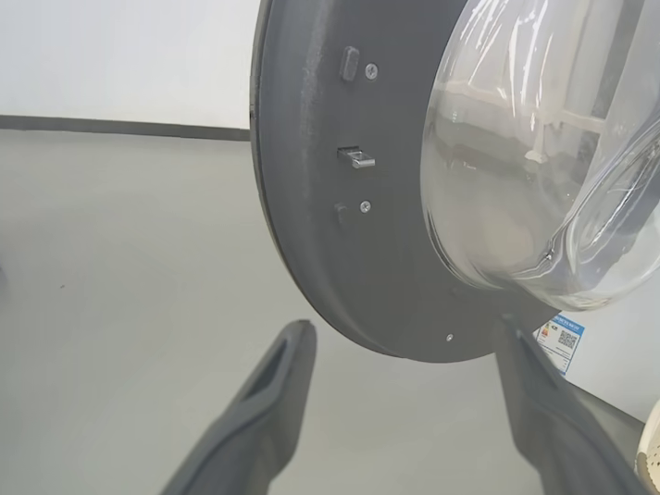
What is the depth value of point (376,78)? No need to be exact. Reply in plain English. Point (376,78) sits 9 inches from the camera.
Please estimate how far point (152,64) lies from the door at (306,204). No need to be exact. Reply in plain English. distance from point (152,64) to the door at (306,204) is roughly 55 inches
Based on this photo, what's the distance between point (8,288) and point (551,88)? No need to be exact. Reply in plain English. The segment joining point (8,288) and point (551,88) has a length of 40 inches.
Next: the door at (306,204) or point (152,64), which is closer to the camera? Reply in plain English. From the camera's viewpoint, the closer of the door at (306,204) and point (152,64) is the door at (306,204).
Are the camera and point (8,288) separated by more than 19 inches? Yep.
What's the 3D distance point (376,78) to point (136,315)? No need to be exact. Reply in plain English. Point (376,78) and point (136,315) are 29 inches apart.
